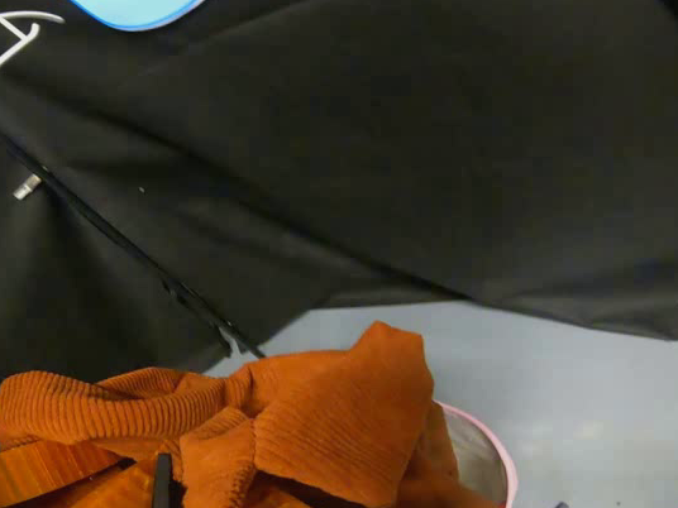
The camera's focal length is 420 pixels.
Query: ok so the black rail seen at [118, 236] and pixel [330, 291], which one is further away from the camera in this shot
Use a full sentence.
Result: Out of the black rail seen at [118, 236] and pixel [330, 291], the one further from the camera is pixel [330, 291].
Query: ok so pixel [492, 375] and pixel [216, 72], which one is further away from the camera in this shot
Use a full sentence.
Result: Out of pixel [492, 375] and pixel [216, 72], the one further from the camera is pixel [492, 375].
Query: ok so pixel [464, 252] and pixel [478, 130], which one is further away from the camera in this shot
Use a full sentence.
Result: Out of pixel [464, 252] and pixel [478, 130], the one further from the camera is pixel [464, 252].
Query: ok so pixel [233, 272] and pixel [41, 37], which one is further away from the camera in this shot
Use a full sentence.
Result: Out of pixel [233, 272] and pixel [41, 37], the one further from the camera is pixel [233, 272].
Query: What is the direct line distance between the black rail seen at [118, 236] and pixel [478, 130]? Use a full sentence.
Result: The direct distance between the black rail seen at [118, 236] and pixel [478, 130] works out to 80.4 centimetres.
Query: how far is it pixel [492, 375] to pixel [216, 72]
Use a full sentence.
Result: Measured in 3D, the distance from pixel [492, 375] to pixel [216, 72] is 82.0 centimetres.
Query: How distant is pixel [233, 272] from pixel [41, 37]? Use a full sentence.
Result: A straight line from pixel [41, 37] to pixel [233, 272] would be 79.8 centimetres long.
